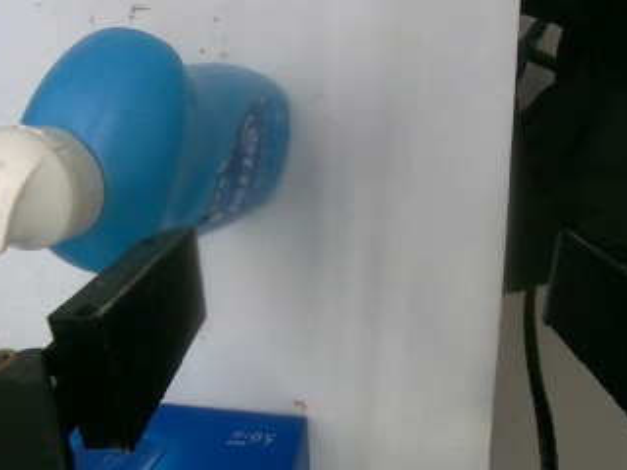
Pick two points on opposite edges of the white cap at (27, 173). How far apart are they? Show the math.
Physical size ≈ 3.2 cm
Edge pixels: (27, 126), (27, 249)
Size in the image = 249 - 126 = 123 px
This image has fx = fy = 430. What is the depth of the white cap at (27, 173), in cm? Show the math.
Distance from the camera = focal length × physical size / size in the image = 430 × 3.2 / 123 = 11.2 cm
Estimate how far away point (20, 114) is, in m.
0.310
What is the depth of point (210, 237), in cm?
31.2
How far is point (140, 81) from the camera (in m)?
0.129
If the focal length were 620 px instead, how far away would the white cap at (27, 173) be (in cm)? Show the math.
Distance from the camera = focal length × physical size / size in the image = 620 × 3.2 / 123 = 16.1 cm
